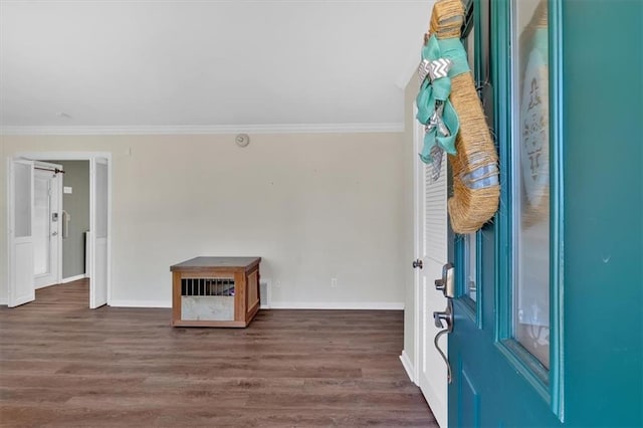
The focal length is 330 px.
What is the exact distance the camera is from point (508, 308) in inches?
25.8

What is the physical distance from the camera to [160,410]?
2.08 m

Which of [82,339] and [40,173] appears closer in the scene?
[82,339]

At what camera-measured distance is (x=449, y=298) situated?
992 mm

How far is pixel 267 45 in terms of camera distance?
2.22m

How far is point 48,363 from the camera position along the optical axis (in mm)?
2707

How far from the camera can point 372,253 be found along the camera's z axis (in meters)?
4.19

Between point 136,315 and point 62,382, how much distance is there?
1.51 meters

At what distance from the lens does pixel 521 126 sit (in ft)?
2.08

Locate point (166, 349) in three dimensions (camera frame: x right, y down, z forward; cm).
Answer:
(-140, 122, 298)

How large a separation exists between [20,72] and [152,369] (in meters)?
2.61

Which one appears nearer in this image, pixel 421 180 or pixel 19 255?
pixel 421 180

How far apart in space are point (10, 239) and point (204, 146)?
2792 mm

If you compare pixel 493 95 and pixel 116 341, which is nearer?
pixel 493 95

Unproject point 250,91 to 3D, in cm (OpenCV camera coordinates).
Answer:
(-65, -113, 304)

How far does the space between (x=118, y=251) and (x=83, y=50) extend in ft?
8.99

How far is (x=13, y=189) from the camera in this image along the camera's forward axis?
4.30 meters

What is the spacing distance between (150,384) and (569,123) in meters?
2.84

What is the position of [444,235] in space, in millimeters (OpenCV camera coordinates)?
(689, 121, 1847)

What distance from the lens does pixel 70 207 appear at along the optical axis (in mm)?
5934

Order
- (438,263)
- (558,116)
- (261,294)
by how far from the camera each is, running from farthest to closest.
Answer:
(261,294)
(438,263)
(558,116)

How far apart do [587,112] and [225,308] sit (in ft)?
11.7

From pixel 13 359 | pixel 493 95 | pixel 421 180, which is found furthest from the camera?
pixel 13 359
